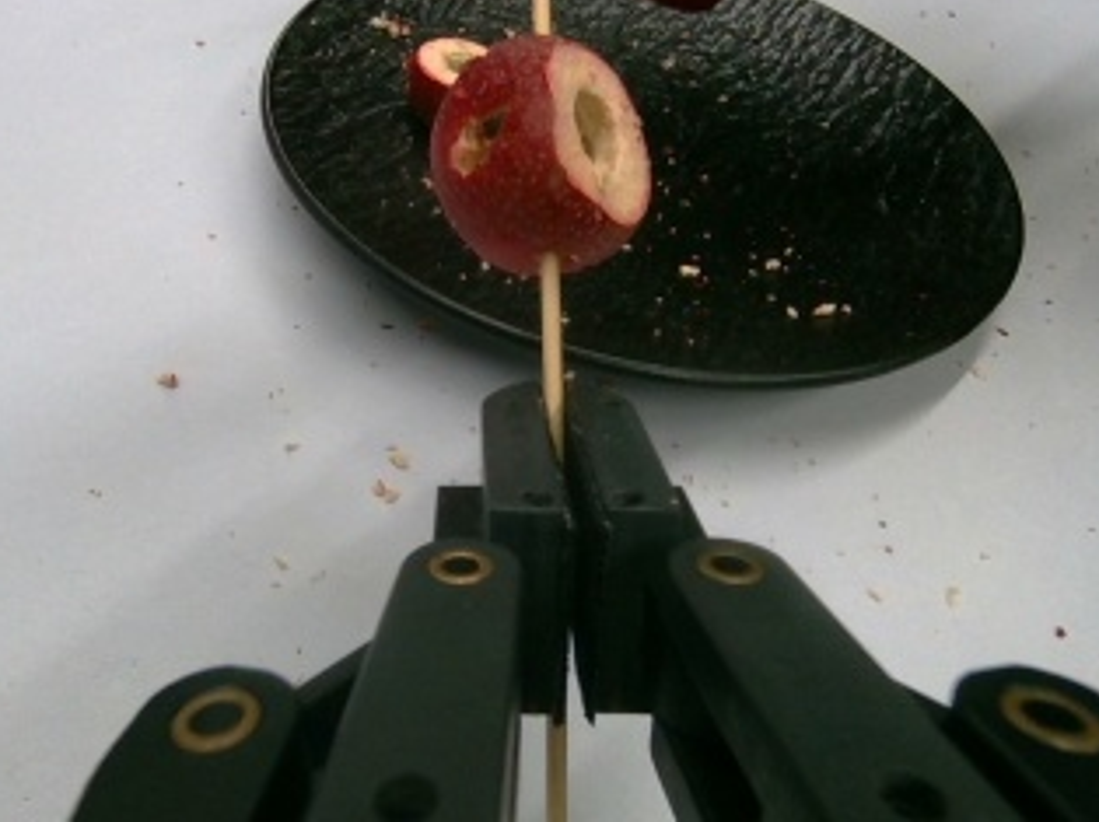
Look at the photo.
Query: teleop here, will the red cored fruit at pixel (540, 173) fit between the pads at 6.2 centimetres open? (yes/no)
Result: yes
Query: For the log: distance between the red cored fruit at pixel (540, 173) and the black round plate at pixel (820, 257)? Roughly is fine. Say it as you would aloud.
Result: fourteen centimetres
